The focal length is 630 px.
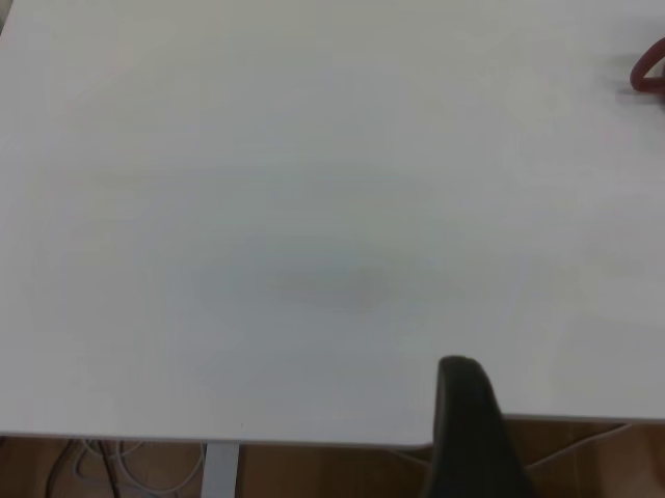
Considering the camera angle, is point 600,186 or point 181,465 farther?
point 181,465

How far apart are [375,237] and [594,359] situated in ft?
0.626

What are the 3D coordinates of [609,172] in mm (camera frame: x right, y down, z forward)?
(230, -72, 548)

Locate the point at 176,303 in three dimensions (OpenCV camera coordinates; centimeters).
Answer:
(-12.8, 3.7, 49.8)

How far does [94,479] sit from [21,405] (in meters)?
0.977

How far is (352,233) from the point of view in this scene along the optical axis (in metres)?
0.524

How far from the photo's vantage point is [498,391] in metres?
0.468

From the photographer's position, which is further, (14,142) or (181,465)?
(181,465)

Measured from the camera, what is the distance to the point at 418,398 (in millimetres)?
466

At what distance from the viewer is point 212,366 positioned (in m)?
0.477

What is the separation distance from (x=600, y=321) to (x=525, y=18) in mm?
311

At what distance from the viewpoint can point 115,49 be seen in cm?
60.7

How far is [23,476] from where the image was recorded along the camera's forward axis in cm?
134.3

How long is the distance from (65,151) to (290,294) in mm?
239

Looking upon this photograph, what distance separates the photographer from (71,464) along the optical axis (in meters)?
1.350

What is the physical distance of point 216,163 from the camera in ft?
1.816

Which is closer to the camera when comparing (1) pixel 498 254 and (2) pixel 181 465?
(1) pixel 498 254

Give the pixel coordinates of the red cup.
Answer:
[650, 72]
